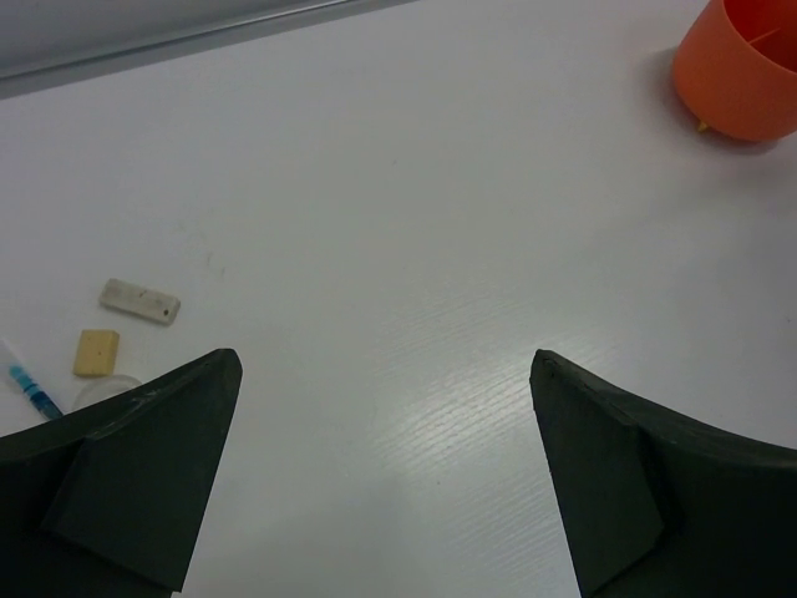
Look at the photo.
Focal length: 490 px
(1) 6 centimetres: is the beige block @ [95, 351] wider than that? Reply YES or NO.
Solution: NO.
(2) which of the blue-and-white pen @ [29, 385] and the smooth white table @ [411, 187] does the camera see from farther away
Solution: The smooth white table.
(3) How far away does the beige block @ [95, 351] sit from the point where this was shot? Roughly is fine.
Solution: 0.34 metres.
